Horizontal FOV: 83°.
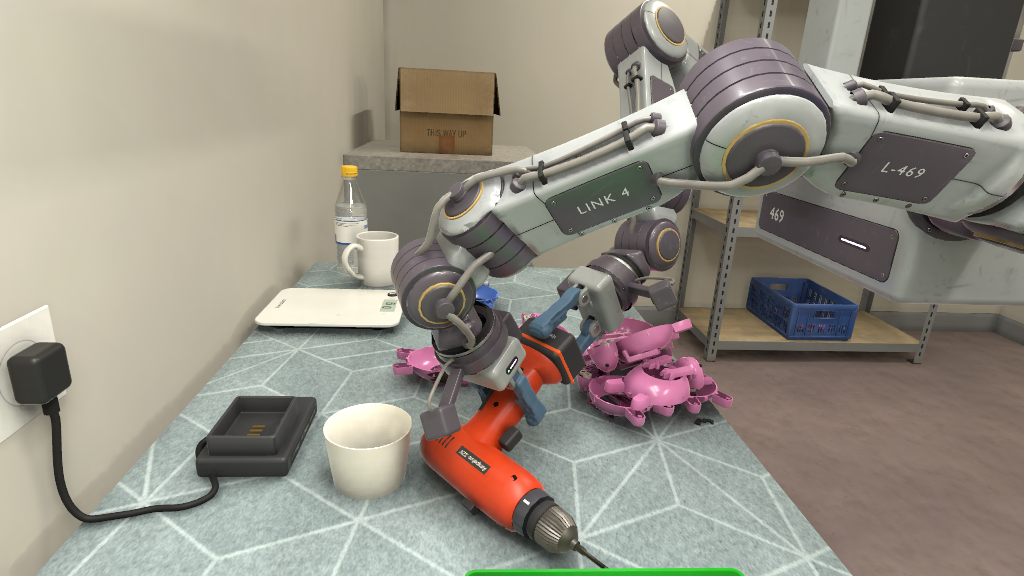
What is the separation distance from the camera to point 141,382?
0.613 metres

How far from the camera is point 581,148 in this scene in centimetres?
41.8

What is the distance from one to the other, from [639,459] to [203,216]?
619 millimetres

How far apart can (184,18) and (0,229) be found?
0.387m

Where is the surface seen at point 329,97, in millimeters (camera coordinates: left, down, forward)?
(456, -476, 1447)

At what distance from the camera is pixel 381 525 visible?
19.84 inches

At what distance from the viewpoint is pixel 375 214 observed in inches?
65.81

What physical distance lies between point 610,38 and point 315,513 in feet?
2.125

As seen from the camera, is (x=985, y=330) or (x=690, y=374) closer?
(x=690, y=374)

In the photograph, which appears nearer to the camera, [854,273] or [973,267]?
[973,267]

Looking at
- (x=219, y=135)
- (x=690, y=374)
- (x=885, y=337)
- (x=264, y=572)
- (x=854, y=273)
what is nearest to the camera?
(x=264, y=572)

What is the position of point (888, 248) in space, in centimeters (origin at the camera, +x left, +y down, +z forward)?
(-36.7, -3.9, 56.4)

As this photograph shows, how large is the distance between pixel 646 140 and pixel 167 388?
0.601 meters

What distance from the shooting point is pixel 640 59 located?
27.99 inches

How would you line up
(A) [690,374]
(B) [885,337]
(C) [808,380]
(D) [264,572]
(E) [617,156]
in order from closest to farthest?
(E) [617,156], (D) [264,572], (A) [690,374], (C) [808,380], (B) [885,337]

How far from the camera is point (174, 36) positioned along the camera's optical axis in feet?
2.185

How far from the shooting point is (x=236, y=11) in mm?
845

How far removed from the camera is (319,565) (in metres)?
0.458

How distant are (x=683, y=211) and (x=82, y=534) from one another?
102.20 inches

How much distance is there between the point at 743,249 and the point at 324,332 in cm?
239.5

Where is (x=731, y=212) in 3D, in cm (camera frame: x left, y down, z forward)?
(-87.6, -30.1, 231.0)

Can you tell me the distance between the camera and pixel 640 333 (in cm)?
70.8

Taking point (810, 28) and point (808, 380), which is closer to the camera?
point (810, 28)
